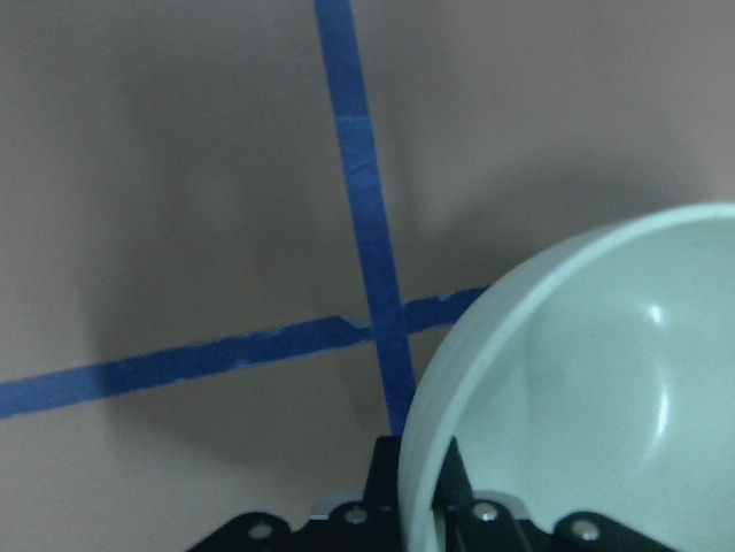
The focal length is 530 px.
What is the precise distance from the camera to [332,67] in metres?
0.152

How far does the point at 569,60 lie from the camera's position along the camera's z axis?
16.4 centimetres

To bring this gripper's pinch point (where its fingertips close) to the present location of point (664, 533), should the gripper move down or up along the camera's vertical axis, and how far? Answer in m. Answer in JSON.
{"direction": "down", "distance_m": 0.019}

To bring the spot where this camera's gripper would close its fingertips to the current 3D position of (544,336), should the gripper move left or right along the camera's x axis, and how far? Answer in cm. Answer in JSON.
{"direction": "right", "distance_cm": 3.7}

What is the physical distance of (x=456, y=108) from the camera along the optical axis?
0.159 metres

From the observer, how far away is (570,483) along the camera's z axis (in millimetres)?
161

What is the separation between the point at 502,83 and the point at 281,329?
0.326 ft

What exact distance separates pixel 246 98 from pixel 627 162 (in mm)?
120

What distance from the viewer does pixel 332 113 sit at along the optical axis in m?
0.154

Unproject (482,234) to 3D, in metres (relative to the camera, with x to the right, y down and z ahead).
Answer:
(0.035, -0.014, 0.165)

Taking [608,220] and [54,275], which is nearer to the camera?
[54,275]

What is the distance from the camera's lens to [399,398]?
16.8cm

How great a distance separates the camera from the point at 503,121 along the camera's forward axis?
16.3cm

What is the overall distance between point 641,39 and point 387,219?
0.098 m

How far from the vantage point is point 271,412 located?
16.1cm

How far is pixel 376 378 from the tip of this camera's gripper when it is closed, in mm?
29

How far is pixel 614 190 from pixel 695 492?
0.096 meters

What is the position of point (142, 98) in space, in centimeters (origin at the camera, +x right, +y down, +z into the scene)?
(-6.2, -4.9, 14.4)

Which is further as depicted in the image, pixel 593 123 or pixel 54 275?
pixel 593 123

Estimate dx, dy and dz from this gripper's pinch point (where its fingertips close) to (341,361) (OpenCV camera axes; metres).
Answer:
(-0.021, -0.032, 0.003)

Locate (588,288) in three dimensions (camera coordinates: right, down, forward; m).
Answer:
(0.061, 0.003, 0.148)

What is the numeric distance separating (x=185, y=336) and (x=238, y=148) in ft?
0.183

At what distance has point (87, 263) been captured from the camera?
0.147 m
